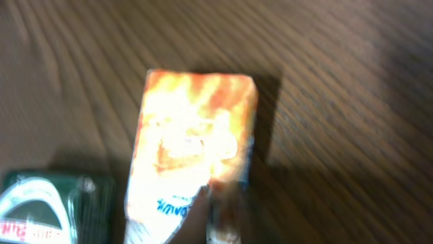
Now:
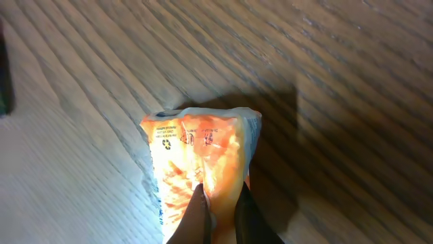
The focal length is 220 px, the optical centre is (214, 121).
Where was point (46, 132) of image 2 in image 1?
out of view
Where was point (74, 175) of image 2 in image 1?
out of view
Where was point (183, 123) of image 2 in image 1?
moved
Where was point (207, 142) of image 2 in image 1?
moved
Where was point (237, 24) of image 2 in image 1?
out of view
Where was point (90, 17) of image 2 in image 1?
[275, 208]
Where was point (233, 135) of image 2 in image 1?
moved
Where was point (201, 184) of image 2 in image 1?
moved
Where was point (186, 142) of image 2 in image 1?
moved
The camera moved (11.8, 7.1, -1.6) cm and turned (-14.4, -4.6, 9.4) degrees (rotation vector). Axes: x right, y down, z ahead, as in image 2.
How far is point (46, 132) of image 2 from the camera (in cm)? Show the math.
Same point in image 1: out of view, so can't triangulate
Estimated depth: about 15.5 cm
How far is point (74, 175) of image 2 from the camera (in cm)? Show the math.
Same point in image 1: out of view, so can't triangulate
Estimated depth: about 15.0 cm
